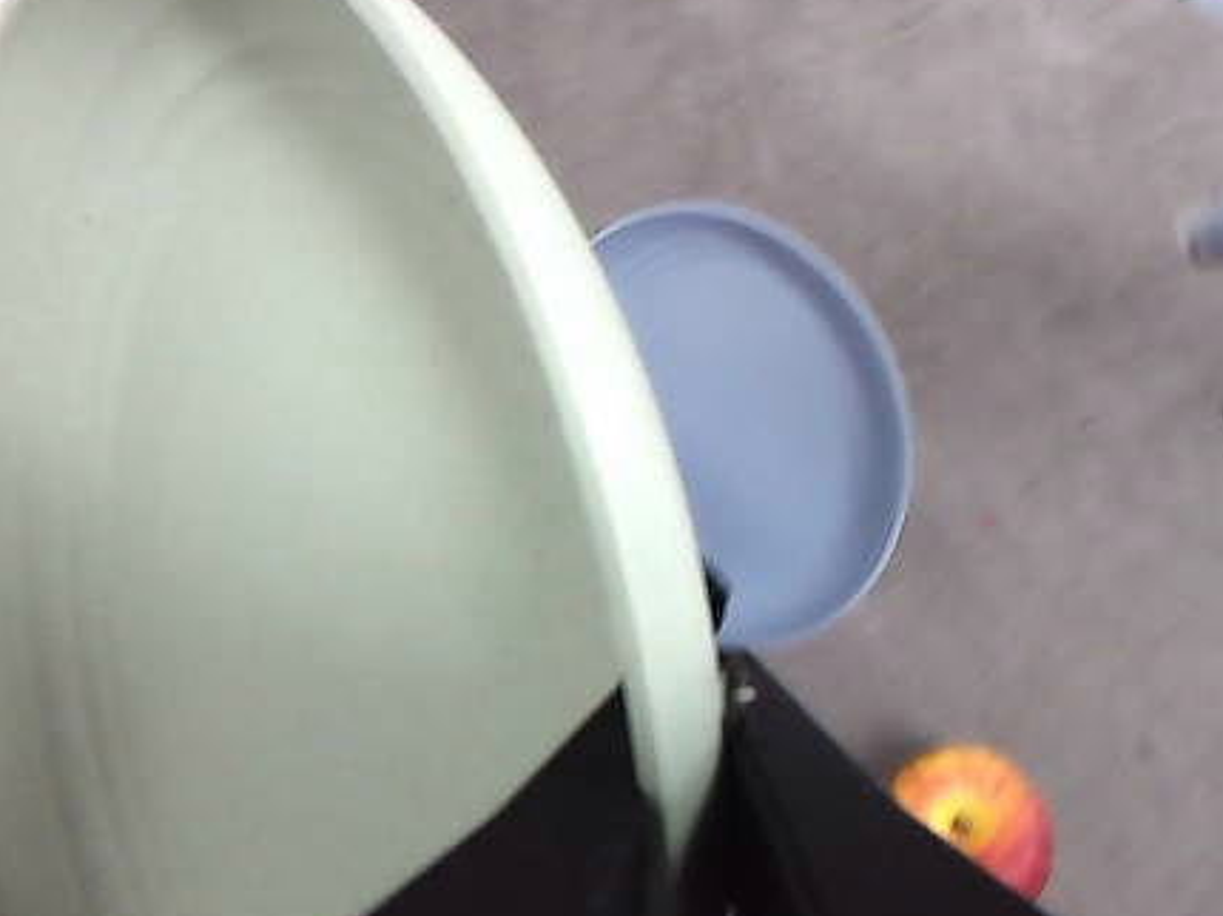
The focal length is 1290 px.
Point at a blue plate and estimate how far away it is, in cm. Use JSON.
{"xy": [763, 422], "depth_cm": 56.6}
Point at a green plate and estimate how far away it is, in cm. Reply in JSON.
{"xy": [254, 493], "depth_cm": 18.7}
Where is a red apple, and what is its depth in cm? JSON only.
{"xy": [976, 815], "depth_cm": 51.2}
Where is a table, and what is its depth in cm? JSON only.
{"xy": [1133, 524], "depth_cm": 67.0}
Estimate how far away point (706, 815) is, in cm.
11.0
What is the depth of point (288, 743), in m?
0.189
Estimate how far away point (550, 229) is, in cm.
11.1
